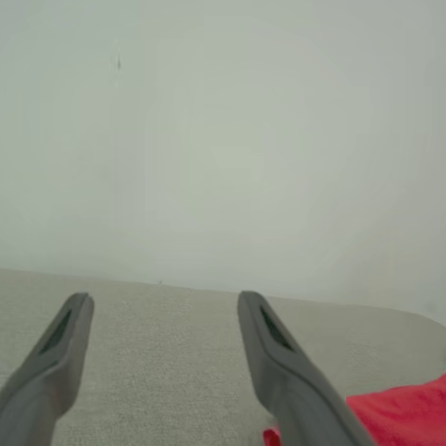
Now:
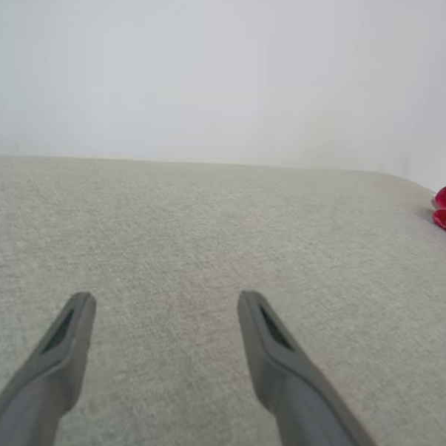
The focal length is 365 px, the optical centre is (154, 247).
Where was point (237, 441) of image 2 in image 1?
[206, 443]
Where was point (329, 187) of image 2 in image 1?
[329, 322]
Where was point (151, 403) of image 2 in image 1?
[170, 419]
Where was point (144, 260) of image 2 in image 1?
[179, 355]
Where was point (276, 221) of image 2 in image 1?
hidden
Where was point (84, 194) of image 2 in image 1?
[152, 311]
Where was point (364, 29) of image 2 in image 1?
[385, 195]
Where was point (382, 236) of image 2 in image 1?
[351, 364]
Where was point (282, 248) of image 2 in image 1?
hidden
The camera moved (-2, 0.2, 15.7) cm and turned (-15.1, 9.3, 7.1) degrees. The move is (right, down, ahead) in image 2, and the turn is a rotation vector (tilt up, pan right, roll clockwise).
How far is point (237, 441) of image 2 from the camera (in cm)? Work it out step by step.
Same point in image 1: (206, 443)
Lens distortion: small
With the camera's turn undone = (206, 443) rotated by (15.1, -9.3, -7.1) degrees = (160, 327)
Disparity in y = 327 − 441 = -114 px
Pixels from centre = 327 − 247 = 80 px
Depth = (focal length × move down − pixels from centre × move ahead) ÷ disparity = (365 × 0.2 − 80 × 15.7) ÷ (-114) = (73 − 1256) ÷ (-114) = -1183 ÷ (-114) = 10.4 cm
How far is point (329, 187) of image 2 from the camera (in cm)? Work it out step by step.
Same point in image 1: (329, 322)
Lens distortion: small
With the camera's turn undone = (329, 322) rotated by (15.1, -9.3, -7.1) degrees = (261, 206)
Disparity in x = 261 − 329 = -68 px
Pixels from centre = 261 − 154 = 107 px
Depth = (focal length × move right − pixels from centre × move ahead) ÷ disparity = (365 × (-2) − 107 × 15.7) ÷ (-68) = (-730 − 1679.9) ÷ (-68) = -2409.9 ÷ (-68) = 35.4 cm
